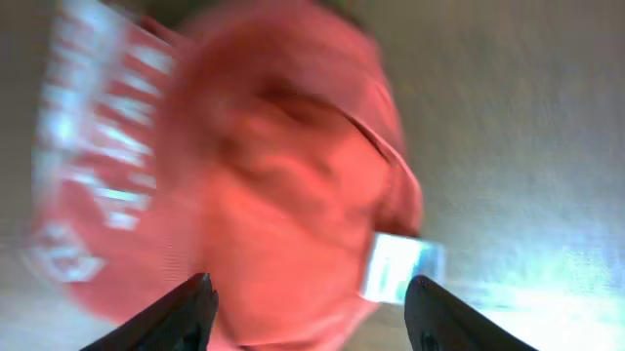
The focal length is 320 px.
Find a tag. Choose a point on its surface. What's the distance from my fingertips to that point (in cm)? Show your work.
Where the fingertips would meet: pixel (308, 290), depth ≈ 9.5 cm
Tag: pixel (400, 268), depth ≈ 19.5 cm
Forward = object depth - fingertip depth = 19.5 - 9.5 = 10.0 cm
Right of the fingertips ≈ 5.6 cm
Down from the fingertips ≈ 2.3 cm
Straight-line distance = sqrt(forward^2 + right^2 + down^2) = sqrt(10.0^2 + 5.6^2 + 2.3^2) = 11.7 cm
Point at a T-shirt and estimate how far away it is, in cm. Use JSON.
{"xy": [264, 185], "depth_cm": 18.1}
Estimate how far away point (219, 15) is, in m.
0.191
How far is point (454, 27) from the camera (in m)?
0.166
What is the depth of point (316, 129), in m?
0.173
